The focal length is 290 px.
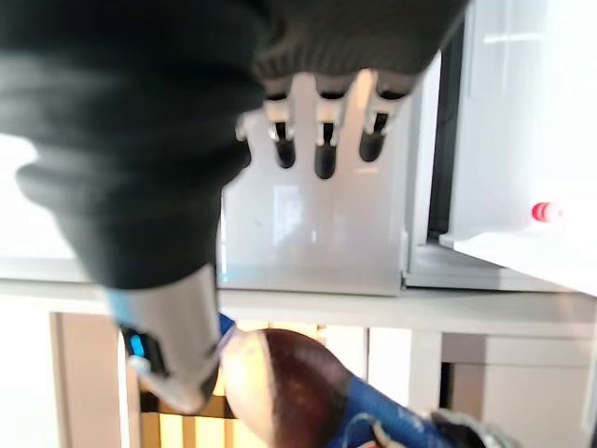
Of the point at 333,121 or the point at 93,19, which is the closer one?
the point at 93,19

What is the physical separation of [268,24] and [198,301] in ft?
0.212

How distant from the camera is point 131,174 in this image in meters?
0.053

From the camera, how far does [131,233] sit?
6.0cm

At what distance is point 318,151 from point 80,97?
0.164m

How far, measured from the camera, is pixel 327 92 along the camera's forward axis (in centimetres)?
14.7

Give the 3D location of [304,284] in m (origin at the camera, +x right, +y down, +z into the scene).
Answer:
(0.027, 0.061, 0.392)

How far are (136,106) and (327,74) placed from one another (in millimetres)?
59

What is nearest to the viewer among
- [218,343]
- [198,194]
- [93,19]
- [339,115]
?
[93,19]

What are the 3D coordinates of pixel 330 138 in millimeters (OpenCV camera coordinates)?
(29, -62, 183)

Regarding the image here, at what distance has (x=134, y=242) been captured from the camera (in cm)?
6.2

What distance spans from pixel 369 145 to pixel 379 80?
81mm

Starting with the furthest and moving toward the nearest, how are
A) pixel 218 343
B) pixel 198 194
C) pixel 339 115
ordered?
pixel 339 115 → pixel 218 343 → pixel 198 194

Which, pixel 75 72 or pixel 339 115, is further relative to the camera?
pixel 339 115

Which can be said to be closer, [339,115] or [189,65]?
[189,65]

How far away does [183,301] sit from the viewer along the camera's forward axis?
75 millimetres

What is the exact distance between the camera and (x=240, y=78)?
5.6 centimetres

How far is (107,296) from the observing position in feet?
0.234

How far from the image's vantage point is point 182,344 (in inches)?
3.19

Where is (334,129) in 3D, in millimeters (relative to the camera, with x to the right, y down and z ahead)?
(30, -66, 178)

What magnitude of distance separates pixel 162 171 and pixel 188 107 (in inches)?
0.49

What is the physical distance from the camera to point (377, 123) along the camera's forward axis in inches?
6.32

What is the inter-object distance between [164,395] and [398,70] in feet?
0.393
